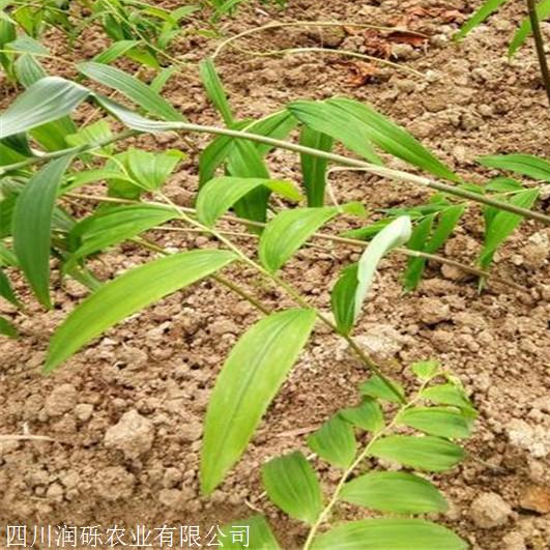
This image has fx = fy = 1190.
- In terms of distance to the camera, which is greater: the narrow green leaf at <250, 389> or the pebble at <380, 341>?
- My answer is the pebble.
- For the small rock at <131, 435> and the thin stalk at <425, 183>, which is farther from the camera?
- Looks like the small rock.
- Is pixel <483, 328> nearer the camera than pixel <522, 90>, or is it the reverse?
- Should be pixel <483, 328>.
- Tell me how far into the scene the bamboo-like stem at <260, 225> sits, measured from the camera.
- The camera is 75 centimetres from the bamboo-like stem at <260, 225>.
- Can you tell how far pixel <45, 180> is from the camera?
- Looks like 63 centimetres.
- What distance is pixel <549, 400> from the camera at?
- Maybe 81 centimetres.
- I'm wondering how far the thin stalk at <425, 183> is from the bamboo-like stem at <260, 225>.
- About 12 centimetres apart.
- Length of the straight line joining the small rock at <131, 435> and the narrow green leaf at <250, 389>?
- Just about 28 centimetres.
